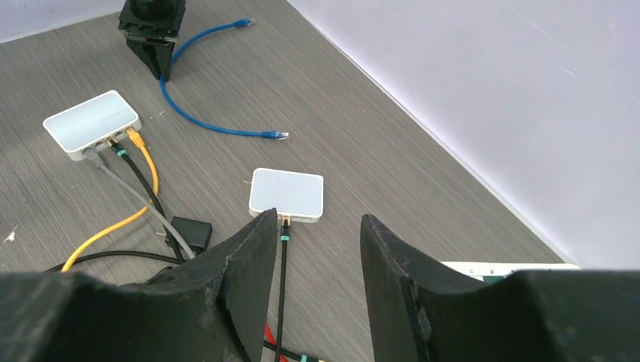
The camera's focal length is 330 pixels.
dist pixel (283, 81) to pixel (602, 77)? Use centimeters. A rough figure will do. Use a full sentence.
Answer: From pixel (283, 81) to pixel (602, 77) it is 47 centimeters.
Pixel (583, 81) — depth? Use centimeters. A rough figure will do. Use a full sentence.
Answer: The camera sees pixel (583, 81) at a depth of 42 centimeters.
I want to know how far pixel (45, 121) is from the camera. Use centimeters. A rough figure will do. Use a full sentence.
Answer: Pixel (45, 121) has a depth from the camera of 44 centimeters.
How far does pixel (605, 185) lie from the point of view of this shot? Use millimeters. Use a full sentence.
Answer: Pixel (605, 185) appears at a camera distance of 467 millimeters.
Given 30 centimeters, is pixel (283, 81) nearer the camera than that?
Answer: no
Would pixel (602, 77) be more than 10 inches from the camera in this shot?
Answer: yes
